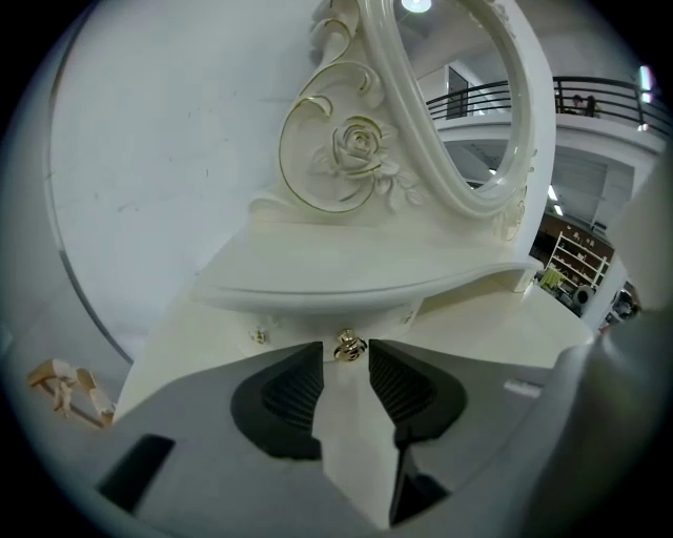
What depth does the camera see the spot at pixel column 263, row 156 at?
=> roughly 7 inches
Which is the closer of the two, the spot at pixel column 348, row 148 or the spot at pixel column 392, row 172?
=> the spot at pixel column 348, row 148
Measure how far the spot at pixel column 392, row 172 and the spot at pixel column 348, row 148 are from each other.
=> roughly 3 inches
